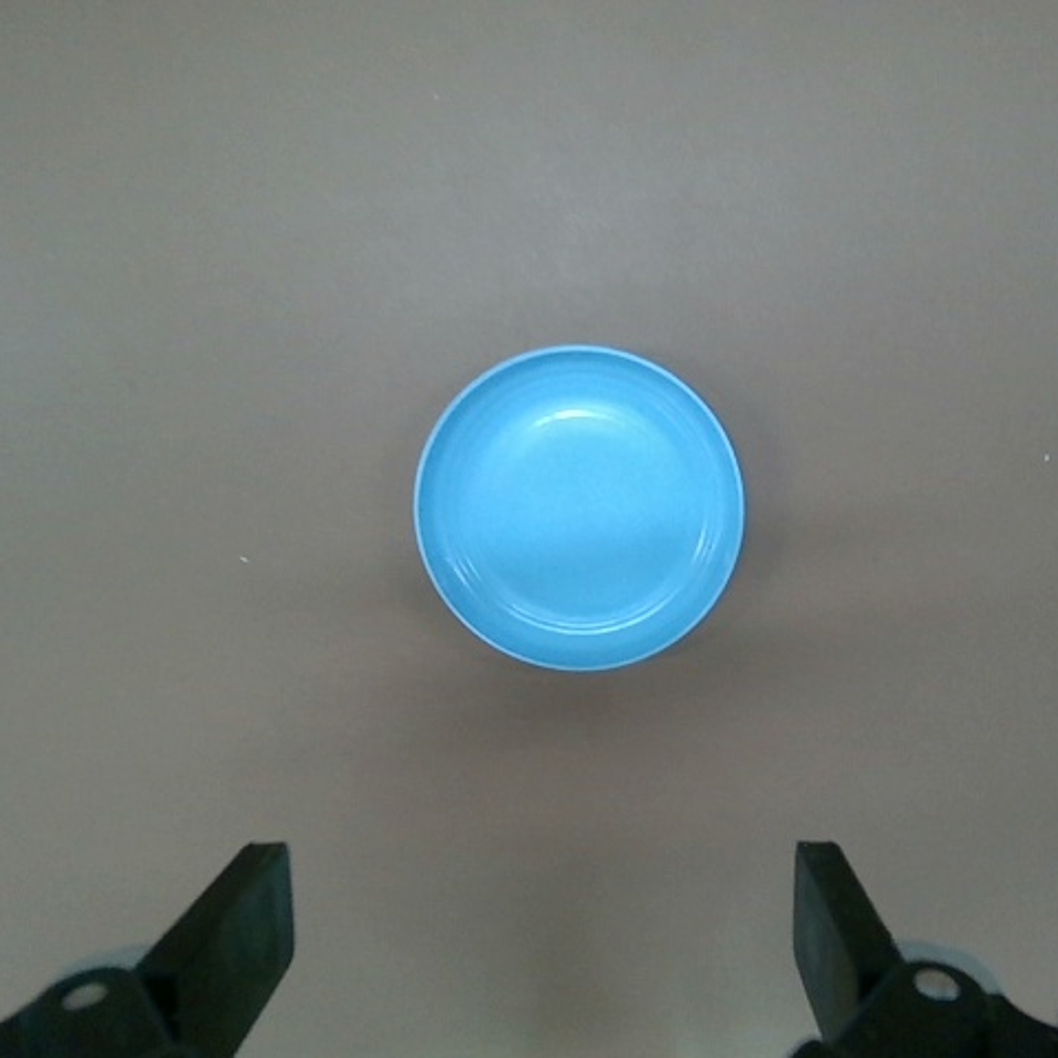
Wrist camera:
For a two-finger grasp, how wide is the blue plate at (580, 494)? Tell me briefly.
Answer: From the image, the width of the blue plate at (580, 494) is estimated at 8in.
How far off is the blue plate at (580, 494) from whoever took this picture? Tell me briefly.
Answer: The blue plate at (580, 494) sits 21in from the camera.
